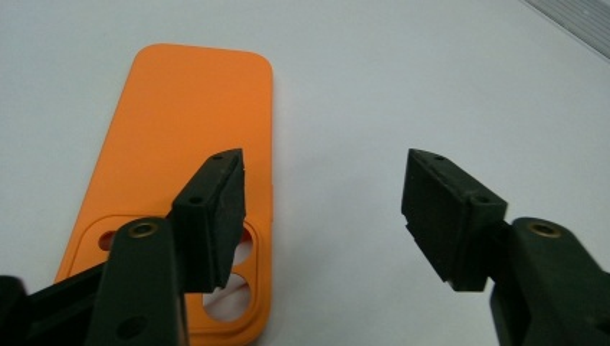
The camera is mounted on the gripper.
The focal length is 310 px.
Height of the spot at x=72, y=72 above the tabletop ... 0.000 m
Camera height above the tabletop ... 0.133 m
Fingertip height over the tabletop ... 0.040 m
